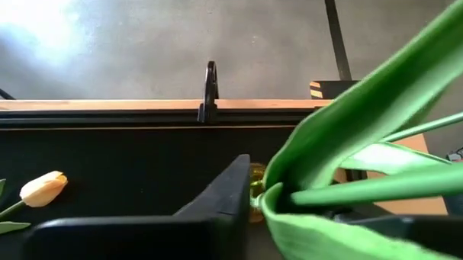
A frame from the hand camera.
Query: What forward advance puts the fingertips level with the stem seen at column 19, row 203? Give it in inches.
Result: about 5.9 inches
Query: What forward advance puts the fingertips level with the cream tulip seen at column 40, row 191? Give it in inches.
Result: about 5.8 inches
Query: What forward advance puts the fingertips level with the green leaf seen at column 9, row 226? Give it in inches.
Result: about 5.1 inches
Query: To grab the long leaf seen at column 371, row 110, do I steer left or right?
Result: right
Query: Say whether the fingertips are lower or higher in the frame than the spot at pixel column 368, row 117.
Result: lower
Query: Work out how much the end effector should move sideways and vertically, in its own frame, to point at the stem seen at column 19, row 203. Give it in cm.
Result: left: 29.2 centimeters, down: 14.3 centimeters
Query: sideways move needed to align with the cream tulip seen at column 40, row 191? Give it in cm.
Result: left: 25.8 centimeters
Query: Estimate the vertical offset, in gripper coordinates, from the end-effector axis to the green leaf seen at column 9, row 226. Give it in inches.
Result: down: 6.2 inches
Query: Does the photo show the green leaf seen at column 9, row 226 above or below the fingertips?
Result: below
